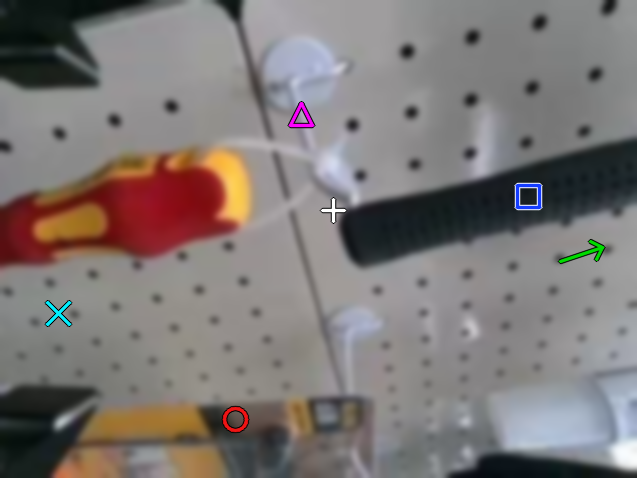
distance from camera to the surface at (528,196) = 14.7 cm
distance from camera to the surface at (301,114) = 16.5 cm
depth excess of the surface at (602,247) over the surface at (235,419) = 6.0 cm
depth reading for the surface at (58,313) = 27.9 cm
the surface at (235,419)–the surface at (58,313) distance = 15.1 cm
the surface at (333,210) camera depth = 24.5 cm
